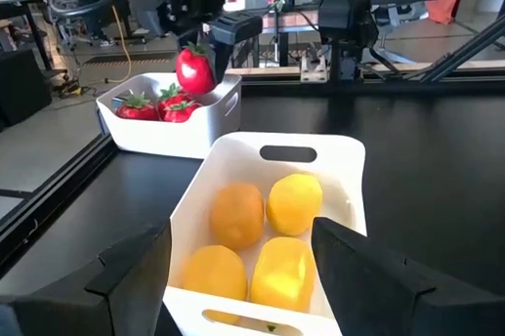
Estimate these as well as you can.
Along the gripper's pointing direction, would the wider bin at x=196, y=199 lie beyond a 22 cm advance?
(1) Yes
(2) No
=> 2
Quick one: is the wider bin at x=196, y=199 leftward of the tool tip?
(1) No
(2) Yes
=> 2
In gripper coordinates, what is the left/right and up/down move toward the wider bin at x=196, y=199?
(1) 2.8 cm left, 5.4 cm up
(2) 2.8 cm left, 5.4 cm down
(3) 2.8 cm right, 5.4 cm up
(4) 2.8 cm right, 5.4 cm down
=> 2
